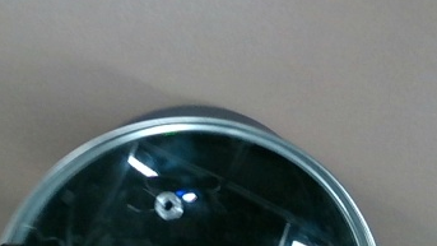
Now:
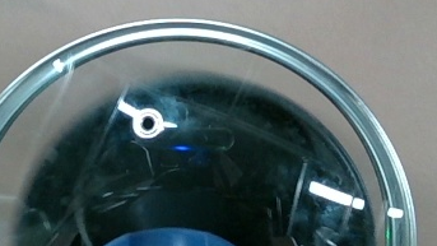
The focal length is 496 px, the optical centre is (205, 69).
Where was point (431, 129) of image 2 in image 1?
out of view
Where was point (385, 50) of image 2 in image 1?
[400, 95]
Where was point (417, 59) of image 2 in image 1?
[432, 107]
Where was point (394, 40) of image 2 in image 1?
[410, 86]
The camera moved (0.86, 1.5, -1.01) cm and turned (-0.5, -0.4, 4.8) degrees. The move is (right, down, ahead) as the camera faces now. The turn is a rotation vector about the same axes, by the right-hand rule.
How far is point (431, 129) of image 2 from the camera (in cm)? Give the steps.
In image 1: out of view, so can't triangulate
Depth by eye ≈ 30.9 cm
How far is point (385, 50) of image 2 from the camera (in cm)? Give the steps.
In image 1: (400, 95)
Lens distortion: small
With the camera's turn undone = (400, 95) rotated by (0.5, 0.4, -4.8) degrees = (405, 74)
Disparity in y = 74 − 50 = 24 px
Pixels from centre = 74 − 69 = 5 px
Depth = (focal length × move down − pixels from centre × move ahead) ÷ disparity = (496 × 1.5 − 5 × (-1.01)) ÷ 24 = (744 − (-5.05)) ÷ 24 = 749.05 ÷ 24 = 31.2 cm
